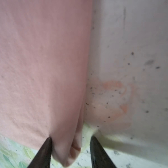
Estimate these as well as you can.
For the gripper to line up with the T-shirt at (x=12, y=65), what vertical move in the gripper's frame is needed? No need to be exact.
Up 3 inches
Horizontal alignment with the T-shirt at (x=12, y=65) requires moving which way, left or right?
Left
